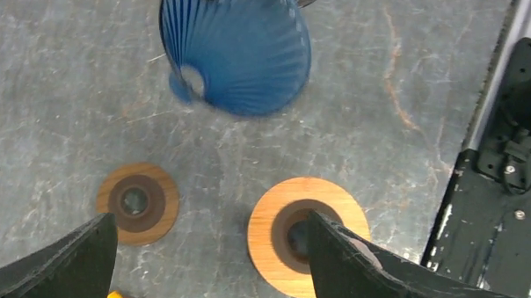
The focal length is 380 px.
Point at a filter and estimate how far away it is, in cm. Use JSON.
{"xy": [235, 38], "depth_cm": 23.2}
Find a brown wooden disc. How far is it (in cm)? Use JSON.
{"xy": [137, 194], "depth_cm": 45.9}
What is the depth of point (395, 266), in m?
0.089
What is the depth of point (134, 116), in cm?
49.1
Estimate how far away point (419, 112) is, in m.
0.483
